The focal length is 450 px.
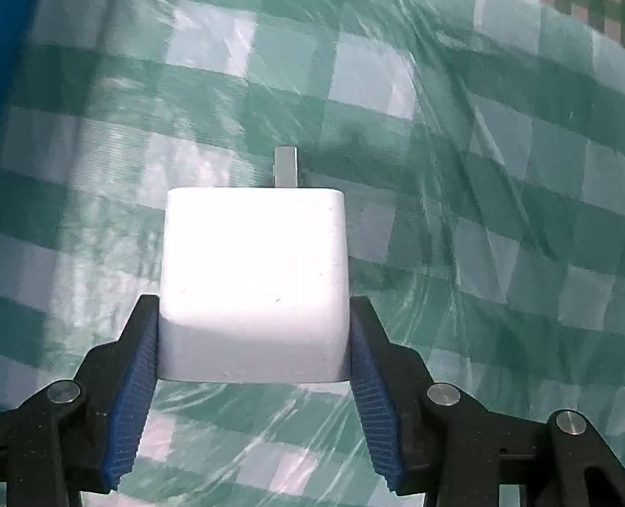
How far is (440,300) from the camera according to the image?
0.19 metres

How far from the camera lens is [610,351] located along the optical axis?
19.9cm

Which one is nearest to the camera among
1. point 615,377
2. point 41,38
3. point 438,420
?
point 438,420

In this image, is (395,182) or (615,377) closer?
(395,182)

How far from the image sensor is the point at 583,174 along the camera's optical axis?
0.18m

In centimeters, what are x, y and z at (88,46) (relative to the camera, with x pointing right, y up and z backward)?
(-9.4, 8.7, -15.8)

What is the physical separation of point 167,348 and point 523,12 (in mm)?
200

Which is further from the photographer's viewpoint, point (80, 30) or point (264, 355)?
point (80, 30)

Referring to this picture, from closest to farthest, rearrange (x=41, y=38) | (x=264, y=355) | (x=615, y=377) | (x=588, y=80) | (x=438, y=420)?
(x=438, y=420)
(x=264, y=355)
(x=41, y=38)
(x=588, y=80)
(x=615, y=377)

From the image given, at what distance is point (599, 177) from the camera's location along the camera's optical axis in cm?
18.4

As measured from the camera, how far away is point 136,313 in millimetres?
104

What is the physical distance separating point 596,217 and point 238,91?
177 millimetres

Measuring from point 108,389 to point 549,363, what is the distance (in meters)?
0.20

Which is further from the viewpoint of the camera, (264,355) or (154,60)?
(154,60)

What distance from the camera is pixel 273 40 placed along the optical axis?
165mm

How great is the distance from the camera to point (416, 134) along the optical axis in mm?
176

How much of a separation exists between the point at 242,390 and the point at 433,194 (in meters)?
0.12

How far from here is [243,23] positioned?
0.534ft

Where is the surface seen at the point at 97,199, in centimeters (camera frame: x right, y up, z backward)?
(-8.8, 2.1, -16.9)

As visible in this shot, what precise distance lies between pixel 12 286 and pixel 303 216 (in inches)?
5.79

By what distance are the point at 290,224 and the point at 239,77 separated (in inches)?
3.35

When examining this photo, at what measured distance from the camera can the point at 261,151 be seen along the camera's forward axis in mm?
172

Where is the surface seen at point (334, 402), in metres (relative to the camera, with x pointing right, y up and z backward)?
(0.011, -0.066, -0.191)
